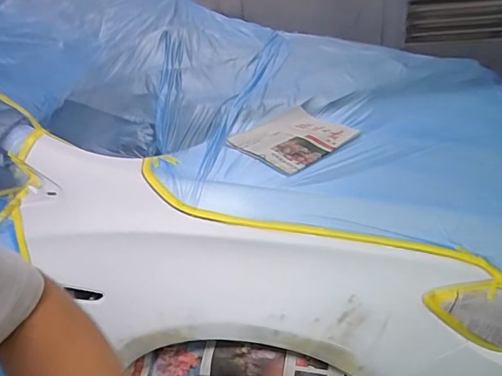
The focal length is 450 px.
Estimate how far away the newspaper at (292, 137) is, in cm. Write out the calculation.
Edges: (226, 142), (358, 131)
Actual size ≈ 30.4 cm
Size in pixels = √((358 − 226)² + (142 − 131)²) = 132 px
Depth = focal length × actual size / size in pixels = 450 × 30.4 / 132 = 103.6 cm
